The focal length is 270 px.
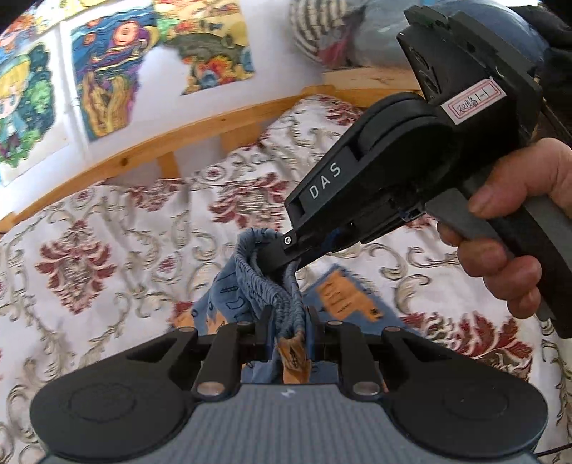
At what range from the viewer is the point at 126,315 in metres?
0.335

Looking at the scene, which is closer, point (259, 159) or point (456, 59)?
point (456, 59)

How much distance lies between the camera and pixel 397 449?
36 mm

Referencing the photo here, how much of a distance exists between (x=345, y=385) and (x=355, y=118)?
65.8cm

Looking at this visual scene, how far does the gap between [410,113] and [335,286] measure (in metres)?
0.234

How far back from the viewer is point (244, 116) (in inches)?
26.73

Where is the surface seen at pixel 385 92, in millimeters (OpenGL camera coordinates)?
(257, 414, -589)

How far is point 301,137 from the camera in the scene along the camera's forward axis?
58.5cm

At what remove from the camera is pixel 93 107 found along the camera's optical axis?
1.616ft

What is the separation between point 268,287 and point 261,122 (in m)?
0.682

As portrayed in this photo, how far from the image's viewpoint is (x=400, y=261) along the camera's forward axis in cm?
34.2

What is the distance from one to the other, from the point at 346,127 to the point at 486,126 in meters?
0.537

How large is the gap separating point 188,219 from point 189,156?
0.921 ft

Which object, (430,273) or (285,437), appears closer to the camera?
(285,437)

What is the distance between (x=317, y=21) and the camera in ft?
1.742

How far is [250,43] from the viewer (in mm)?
638

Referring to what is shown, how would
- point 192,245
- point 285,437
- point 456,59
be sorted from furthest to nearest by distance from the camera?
point 192,245, point 456,59, point 285,437

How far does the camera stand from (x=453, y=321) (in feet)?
0.795

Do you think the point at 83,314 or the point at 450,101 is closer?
the point at 450,101

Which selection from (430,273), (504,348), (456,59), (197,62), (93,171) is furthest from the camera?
(197,62)

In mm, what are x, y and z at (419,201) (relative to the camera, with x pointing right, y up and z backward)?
(67, 24, -123)

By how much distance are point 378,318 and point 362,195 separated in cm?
17.5

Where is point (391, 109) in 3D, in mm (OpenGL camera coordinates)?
(36, 49, -80)
